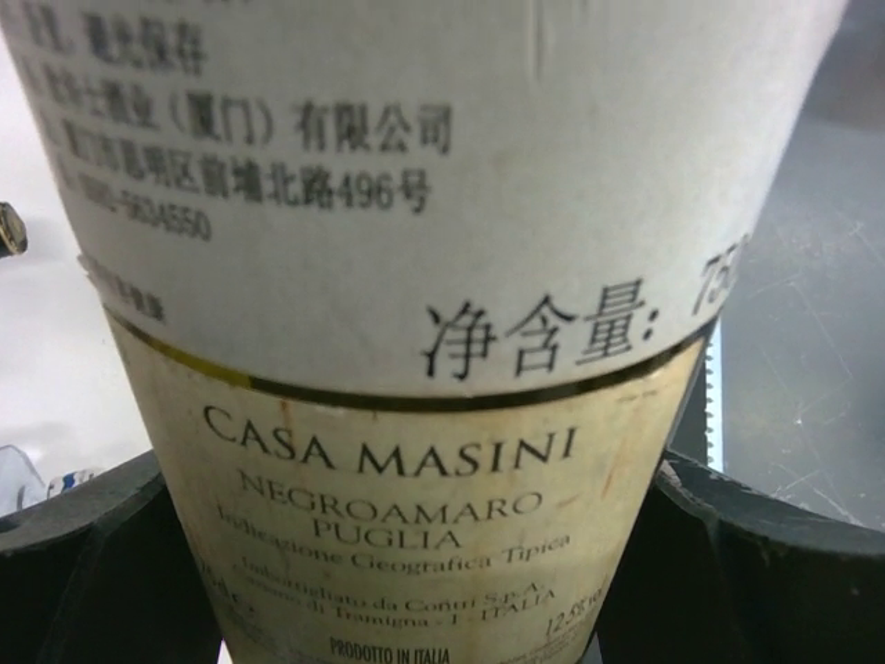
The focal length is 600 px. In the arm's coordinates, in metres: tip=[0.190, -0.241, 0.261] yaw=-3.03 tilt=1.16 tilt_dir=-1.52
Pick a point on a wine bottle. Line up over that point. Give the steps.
Wine bottle: pixel (415, 199)
Going straight down, the gripper lands at: (410, 408)
Gap right in the picture: about -0.013 m
Gap up in the picture: about -0.003 m
Picture right, in the arm's axes = (cos(yaw), sin(yaw)) = (cos(-3.03), sin(-3.03)) = (-0.994, -0.111)
Picture up, in the arm's axes = (-sin(yaw), cos(yaw)) = (0.111, -0.994)
Move = gap right * picture right + gap up * picture up = -0.013 * (-0.994, -0.111) + (-0.003) * (0.111, -0.994) = (0.013, 0.004) m
Target = tip + move = (0.190, -0.241) + (0.013, 0.004) = (0.203, -0.237) m
Length of the move = sqrt(0.013^2 + 0.004^2) = 0.014 m
Lined up to begin with (within 0.02 m)? 0.014 < 0.02, so yes
